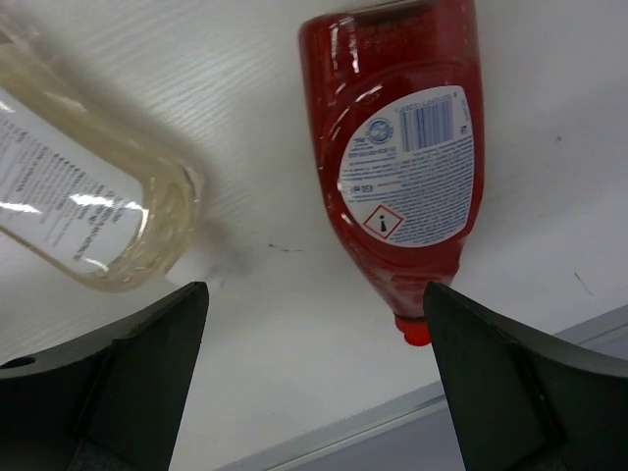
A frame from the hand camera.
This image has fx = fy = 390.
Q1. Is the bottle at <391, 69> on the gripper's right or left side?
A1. right

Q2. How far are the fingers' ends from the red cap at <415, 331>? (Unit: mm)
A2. 131

